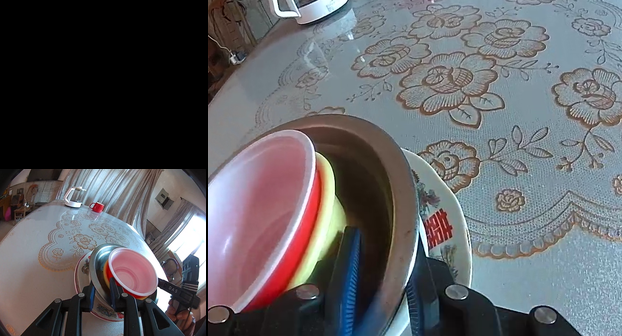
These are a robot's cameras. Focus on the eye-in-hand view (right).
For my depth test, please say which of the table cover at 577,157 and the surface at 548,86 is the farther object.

the surface at 548,86

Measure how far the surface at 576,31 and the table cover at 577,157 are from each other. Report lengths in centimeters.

about 21.1 centimeters

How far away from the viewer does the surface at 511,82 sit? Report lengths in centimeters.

about 28.1 centimeters

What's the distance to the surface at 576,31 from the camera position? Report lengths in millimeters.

about 310 millimeters

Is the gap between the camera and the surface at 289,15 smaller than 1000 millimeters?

yes

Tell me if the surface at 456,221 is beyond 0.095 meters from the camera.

yes

